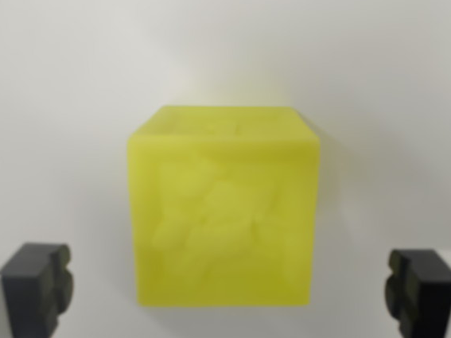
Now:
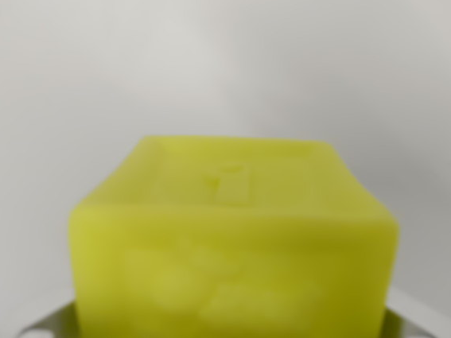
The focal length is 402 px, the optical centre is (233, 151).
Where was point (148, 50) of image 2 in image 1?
[94, 60]
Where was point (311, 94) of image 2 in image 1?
[347, 121]
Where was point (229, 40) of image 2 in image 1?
[220, 42]
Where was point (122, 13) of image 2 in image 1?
[50, 2]
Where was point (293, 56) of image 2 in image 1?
[319, 65]
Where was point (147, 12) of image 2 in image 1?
[89, 0]
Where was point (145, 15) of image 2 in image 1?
[87, 5]
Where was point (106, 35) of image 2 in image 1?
[28, 37]
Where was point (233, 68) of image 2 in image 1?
[227, 85]
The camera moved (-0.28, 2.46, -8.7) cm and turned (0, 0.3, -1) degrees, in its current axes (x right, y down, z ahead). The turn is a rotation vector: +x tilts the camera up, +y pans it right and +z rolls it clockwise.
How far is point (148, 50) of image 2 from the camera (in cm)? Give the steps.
In image 1: (94, 60)
Lens distortion: small
With the camera's turn undone = (94, 60) rotated by (0, -0.3, 1) degrees = (93, 57)
Disparity in x = 93 - 148 = -55 px
Pixels from centre = 93 - 233 = -140 px
Depth = (focal length · move right - pixels from centre · move ahead) / disparity = (402 · (-0.28) - (-140) · (-8.7)) / (-55) = (-112.56 - 1218) / (-55) = -1330.56 / (-55) = 24.2 cm
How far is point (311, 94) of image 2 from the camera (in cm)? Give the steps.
In image 1: (347, 121)
Lens distortion: small
With the camera's turn undone = (347, 121) rotated by (0, -0.3, 1) degrees = (345, 123)
Disparity in x = 345 - 311 = 34 px
Pixels from centre = 345 - 233 = 112 px
Depth = (focal length · move right - pixels from centre · move ahead) / disparity = (402 · (-0.28) - 112 · (-8.7)) / 34 = (-112.56 - (-974.4)) / 34 = 861.84 / 34 = 25.3 cm
